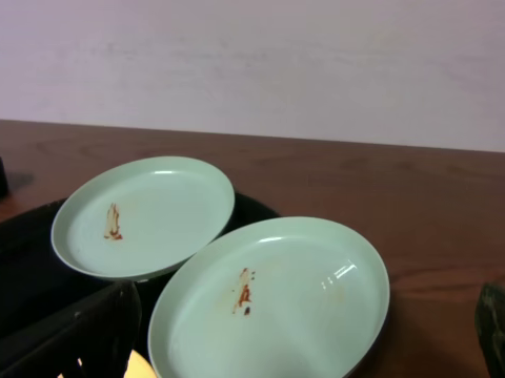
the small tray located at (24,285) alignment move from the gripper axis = left 0.264 m, down 0.145 m
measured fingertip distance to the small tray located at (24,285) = 0.350 m
